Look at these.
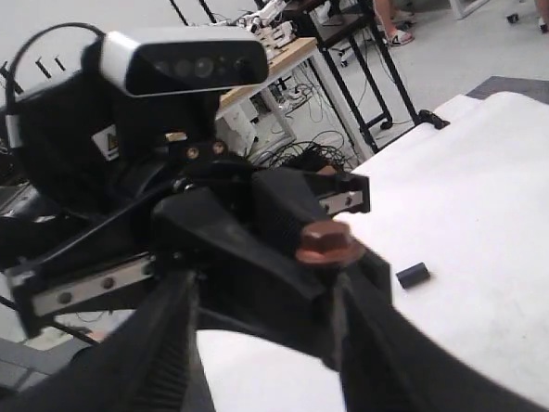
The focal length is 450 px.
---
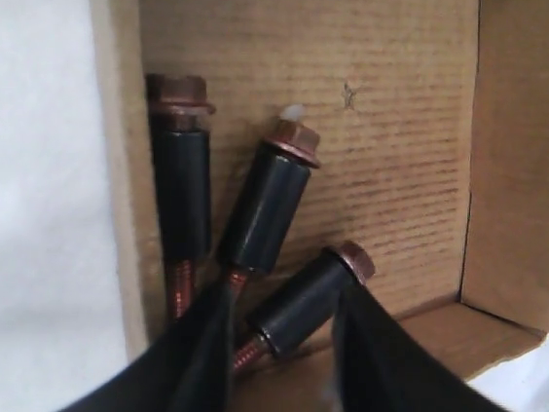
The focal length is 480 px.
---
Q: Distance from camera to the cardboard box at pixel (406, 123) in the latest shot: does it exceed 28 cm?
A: No
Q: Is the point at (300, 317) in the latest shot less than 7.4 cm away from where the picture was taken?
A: No
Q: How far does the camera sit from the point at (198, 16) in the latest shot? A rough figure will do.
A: Roughly 14 cm from the viewpoint.
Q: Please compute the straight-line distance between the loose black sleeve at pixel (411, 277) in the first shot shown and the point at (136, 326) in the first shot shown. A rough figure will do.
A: Roughly 46 cm in a straight line.
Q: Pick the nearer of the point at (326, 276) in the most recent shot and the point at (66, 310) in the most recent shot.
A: That would be the point at (66, 310) in the most recent shot.
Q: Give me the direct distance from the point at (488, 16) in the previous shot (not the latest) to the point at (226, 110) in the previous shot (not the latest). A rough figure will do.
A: I'd say 221 cm.
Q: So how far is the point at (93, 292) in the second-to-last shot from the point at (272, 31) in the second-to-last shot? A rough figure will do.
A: About 199 cm, straight-line.
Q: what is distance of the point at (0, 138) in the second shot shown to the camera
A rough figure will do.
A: Roughly 12 cm.
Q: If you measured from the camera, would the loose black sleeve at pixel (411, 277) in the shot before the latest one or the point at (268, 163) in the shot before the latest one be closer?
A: It looks like the loose black sleeve at pixel (411, 277) in the shot before the latest one is nearer.
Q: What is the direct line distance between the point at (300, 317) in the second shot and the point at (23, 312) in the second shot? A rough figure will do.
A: 8 cm
